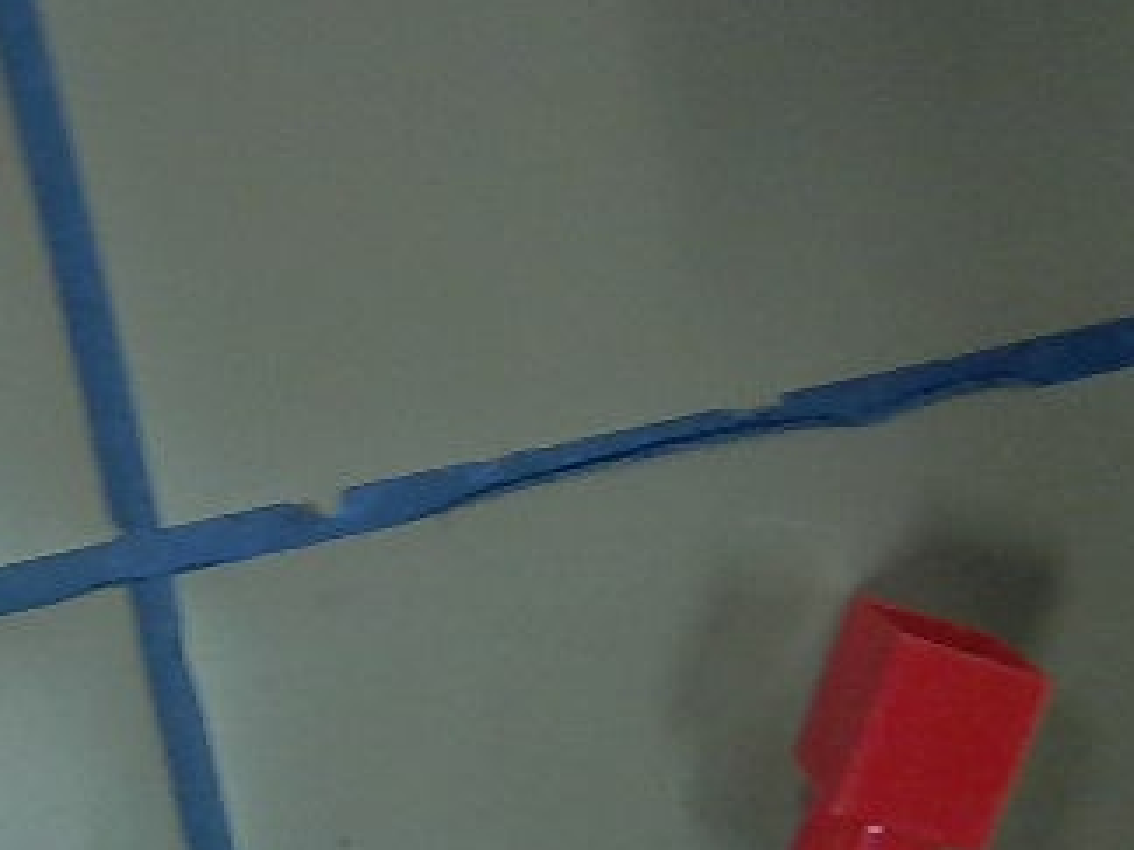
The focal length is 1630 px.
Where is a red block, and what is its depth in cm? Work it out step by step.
Pixel: (922, 715)
Opposite edges: (806, 727), (1001, 805)
Apparent size = √((1001 − 806)² + (805 − 727)²) = 210 px
True size ≈ 3.9 cm
Depth = focal length × true size / apparent size = 1630 × 3.9 / 210 = 30.3 cm
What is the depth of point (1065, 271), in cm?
31.6
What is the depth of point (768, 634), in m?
0.332
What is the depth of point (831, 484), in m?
0.325
